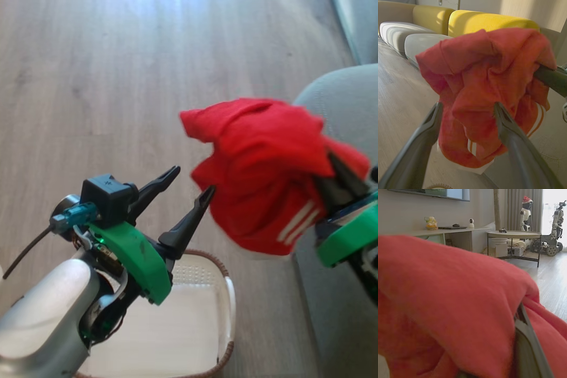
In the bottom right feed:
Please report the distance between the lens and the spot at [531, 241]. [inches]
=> 135 inches
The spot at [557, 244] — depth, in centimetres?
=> 307 centimetres
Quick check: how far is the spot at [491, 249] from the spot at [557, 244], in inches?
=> 61 inches
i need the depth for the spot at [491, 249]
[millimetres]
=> 2391 millimetres
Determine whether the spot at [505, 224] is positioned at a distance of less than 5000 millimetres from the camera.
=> Yes
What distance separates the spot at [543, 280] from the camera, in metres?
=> 1.81 metres
